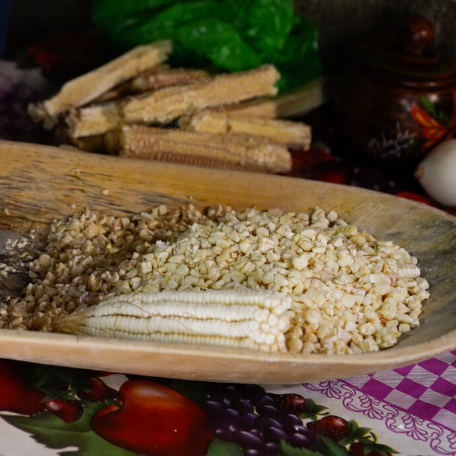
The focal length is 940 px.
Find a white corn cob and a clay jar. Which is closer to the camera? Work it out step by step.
White corn cob: pixel (188, 319), depth ≈ 71.7 cm
Clay jar: pixel (401, 99), depth ≈ 108.0 cm
Comparison: 71.7 < 108.0
Closer: white corn cob
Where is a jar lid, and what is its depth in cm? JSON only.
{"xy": [413, 59], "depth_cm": 108.1}
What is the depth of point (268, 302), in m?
0.70
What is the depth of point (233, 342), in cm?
70.2
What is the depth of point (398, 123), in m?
1.10
